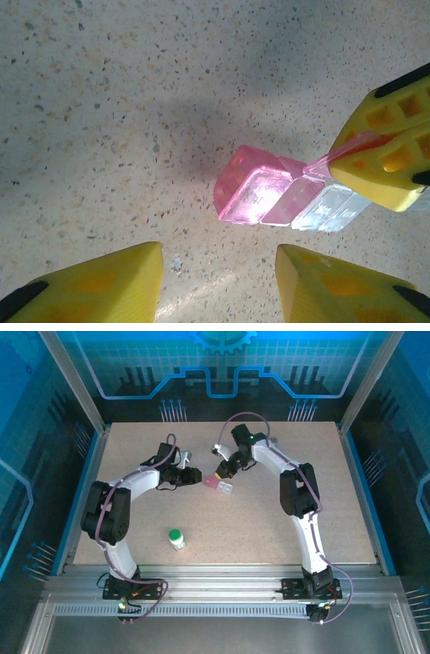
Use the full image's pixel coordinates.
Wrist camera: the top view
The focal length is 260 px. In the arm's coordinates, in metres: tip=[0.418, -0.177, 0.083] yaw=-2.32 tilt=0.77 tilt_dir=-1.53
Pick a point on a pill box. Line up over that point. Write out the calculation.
Pill box: pixel (269, 195)
Spot straight below the gripper: (150, 225)
Offset right in the picture ≈ 0.045 m
Offset up in the picture ≈ 0.019 m
Picture right, in the arm's axes = (cos(yaw), sin(yaw)) = (cos(-2.32), sin(-2.32)) = (-0.681, -0.732)
Picture up, in the arm's axes = (-sin(yaw), cos(yaw)) = (0.732, -0.681)
Move = offset right * picture right + offset up * picture up = 0.045 * (-0.681, -0.732) + 0.019 * (0.732, -0.681) = (-0.017, -0.046) m
Goal = tip + move = (0.418, -0.177) + (-0.017, -0.046) = (0.401, -0.223) m
Distance to move = sqrt((-0.017)^2 + (-0.046)^2) = 0.049 m
Lined up already (within 0.02 m)? 0.049 >= 0.02, so no
